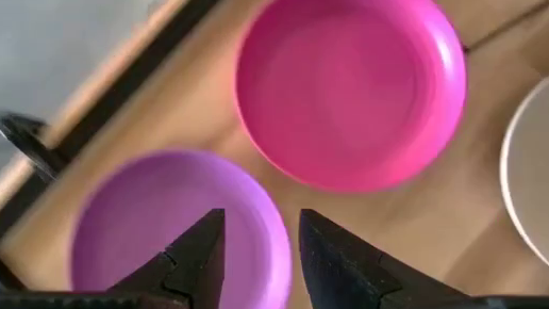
how far ahead of the gripper tips is the off-white plate at <536, 156> along its axis
In m, please. Reply in plain English.
Moving straight along its axis, the tool tip reaches the level of the off-white plate at <536, 156> after 0.191 m.
Must the end effector translate rightward to align with the off-white plate at <536, 156>?
yes
right shift needed to reach the round matte purple plate at <172, 184>?
no
